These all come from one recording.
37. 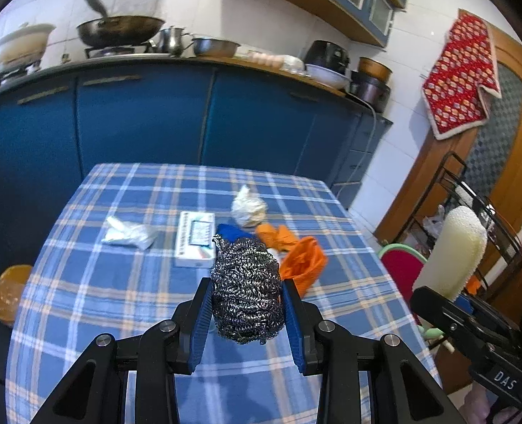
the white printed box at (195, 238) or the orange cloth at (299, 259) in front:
The orange cloth
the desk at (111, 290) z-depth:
20.2 cm
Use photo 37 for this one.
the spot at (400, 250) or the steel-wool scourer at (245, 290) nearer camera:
The steel-wool scourer at (245, 290)
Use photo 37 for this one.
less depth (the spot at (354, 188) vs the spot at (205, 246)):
The spot at (205, 246)
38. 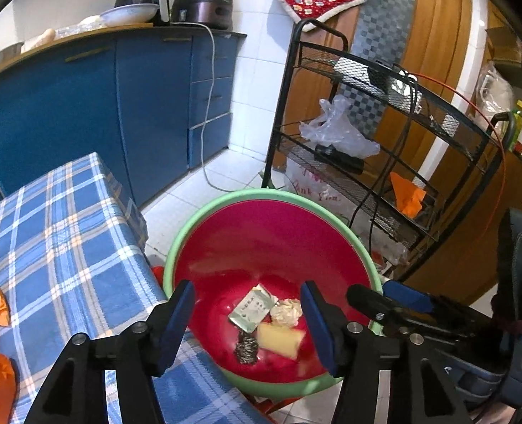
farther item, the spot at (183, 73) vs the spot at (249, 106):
The spot at (249, 106)
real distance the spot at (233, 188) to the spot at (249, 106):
54.3 cm
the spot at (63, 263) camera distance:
14.6 cm
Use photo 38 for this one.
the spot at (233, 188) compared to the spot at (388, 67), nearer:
The spot at (388, 67)
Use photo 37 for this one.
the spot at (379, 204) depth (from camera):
146.9 cm
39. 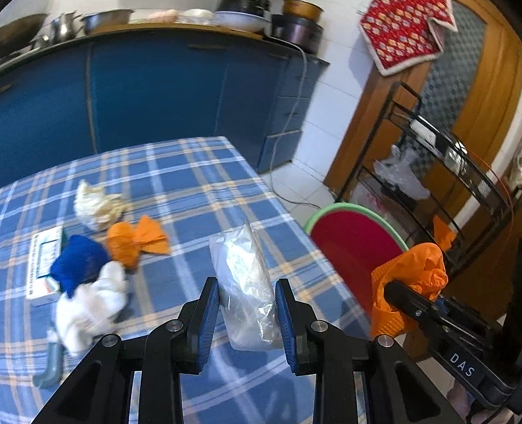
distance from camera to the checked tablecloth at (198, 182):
31.5 cm
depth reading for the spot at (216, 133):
85.9 cm
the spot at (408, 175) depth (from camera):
54.3 cm
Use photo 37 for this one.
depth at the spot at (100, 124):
43.1 cm
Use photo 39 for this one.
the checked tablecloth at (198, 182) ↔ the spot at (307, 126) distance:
130.0 cm
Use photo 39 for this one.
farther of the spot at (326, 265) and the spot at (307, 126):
The spot at (307, 126)
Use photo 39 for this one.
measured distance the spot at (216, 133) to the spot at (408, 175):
72.5 cm
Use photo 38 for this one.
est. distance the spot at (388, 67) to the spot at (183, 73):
82.0 cm
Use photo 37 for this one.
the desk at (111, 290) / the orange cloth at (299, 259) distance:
22.1 cm
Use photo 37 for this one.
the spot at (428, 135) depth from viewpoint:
103.5 cm
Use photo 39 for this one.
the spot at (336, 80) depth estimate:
113.3 cm
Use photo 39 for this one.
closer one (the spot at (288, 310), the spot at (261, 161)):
The spot at (288, 310)
